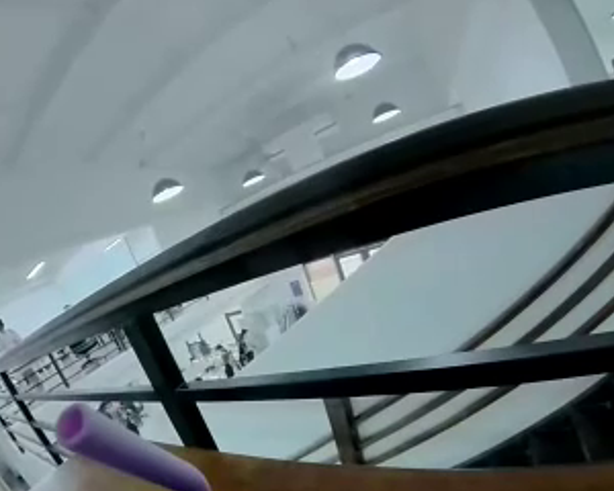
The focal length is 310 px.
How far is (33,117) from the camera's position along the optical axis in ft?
9.90

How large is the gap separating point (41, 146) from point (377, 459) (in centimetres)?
564.1

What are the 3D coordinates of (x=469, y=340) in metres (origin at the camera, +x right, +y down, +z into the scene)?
(0.978, 0.490, 1.785)

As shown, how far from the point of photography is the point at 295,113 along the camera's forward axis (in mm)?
6761

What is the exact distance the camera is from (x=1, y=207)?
320.8 centimetres

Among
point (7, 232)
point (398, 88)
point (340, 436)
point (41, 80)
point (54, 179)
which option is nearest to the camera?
point (340, 436)

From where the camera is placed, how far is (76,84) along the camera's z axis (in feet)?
10.29

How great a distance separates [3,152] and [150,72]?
2.27 metres

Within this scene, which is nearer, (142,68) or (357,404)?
(357,404)

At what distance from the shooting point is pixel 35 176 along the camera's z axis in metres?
3.77

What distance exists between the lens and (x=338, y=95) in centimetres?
655.5

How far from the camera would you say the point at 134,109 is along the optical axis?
14.120ft

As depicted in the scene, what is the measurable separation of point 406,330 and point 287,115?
5.89 metres

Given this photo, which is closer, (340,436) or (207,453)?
(207,453)

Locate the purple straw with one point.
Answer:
(134, 451)

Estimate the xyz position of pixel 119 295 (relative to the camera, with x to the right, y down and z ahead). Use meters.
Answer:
(-0.312, 0.071, 0.455)

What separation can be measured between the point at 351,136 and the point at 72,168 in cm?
542.4

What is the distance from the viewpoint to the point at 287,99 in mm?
6378
